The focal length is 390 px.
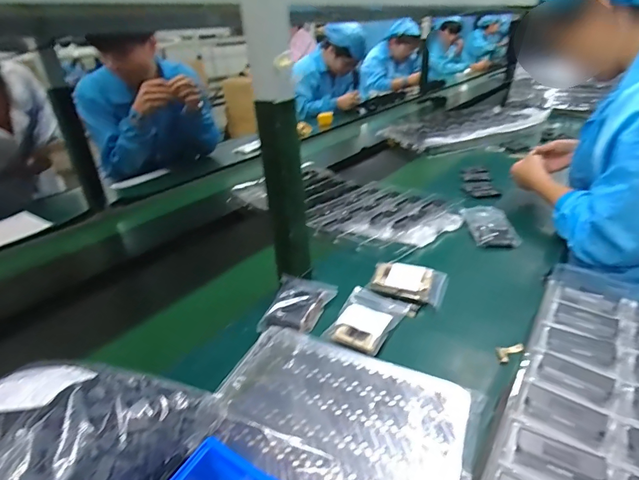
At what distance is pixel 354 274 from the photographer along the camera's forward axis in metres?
0.682

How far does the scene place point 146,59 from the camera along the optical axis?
1269 mm

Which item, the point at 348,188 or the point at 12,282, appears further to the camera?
the point at 348,188

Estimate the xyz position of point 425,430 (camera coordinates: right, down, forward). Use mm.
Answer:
(108, 195, 399)

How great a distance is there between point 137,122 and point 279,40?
3.044 ft

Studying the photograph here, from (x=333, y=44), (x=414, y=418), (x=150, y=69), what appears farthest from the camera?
(x=333, y=44)

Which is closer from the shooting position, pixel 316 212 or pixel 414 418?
pixel 414 418

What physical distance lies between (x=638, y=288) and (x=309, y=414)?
2.165ft

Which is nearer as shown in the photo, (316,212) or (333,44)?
(316,212)

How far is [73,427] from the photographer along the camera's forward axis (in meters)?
0.318

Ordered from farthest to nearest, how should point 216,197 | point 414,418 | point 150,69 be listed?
1. point 150,69
2. point 216,197
3. point 414,418

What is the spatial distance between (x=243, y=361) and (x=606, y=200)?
62.6 centimetres

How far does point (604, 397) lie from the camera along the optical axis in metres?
0.440

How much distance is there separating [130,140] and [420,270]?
1.104 meters

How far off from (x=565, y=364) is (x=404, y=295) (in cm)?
22.1

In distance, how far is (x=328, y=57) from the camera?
2.164 m

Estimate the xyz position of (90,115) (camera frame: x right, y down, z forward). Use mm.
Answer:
(-789, -429, 1344)

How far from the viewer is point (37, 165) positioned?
1234 mm

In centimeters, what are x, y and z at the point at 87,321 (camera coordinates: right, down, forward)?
(-41.3, 14.5, 69.4)

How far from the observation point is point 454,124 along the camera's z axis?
145.8cm

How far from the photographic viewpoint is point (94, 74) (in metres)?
1.195

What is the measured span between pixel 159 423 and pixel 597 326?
22.24 inches

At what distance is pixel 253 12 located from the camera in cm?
46.2
